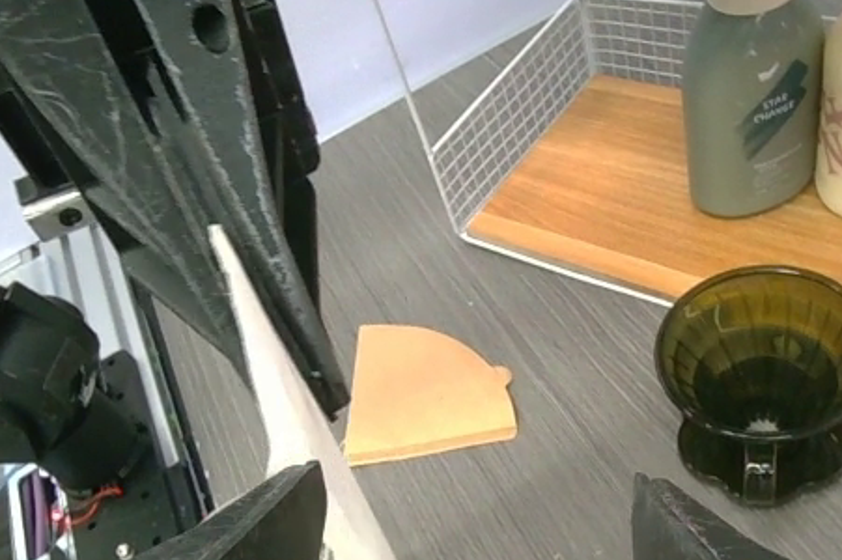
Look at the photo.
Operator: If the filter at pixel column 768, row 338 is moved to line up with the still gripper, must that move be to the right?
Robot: No.
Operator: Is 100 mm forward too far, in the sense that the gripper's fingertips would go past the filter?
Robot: No.
